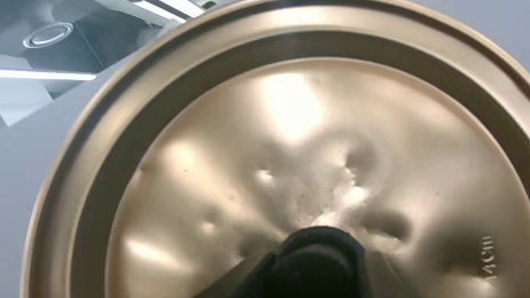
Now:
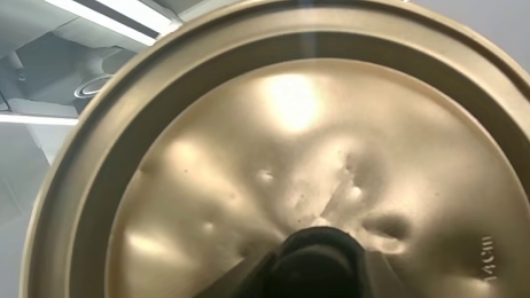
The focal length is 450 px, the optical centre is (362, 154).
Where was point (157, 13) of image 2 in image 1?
out of view
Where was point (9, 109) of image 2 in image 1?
out of view
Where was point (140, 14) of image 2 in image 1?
out of view
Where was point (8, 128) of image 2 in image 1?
out of view
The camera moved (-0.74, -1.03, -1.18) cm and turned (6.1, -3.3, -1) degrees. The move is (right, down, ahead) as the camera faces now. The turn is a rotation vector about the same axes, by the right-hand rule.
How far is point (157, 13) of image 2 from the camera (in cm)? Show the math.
In image 1: out of view, so can't triangulate
Depth by eye ≈ 125.3 cm
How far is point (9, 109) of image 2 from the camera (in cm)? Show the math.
In image 1: out of view, so can't triangulate
Depth by eye ≈ 147.8 cm
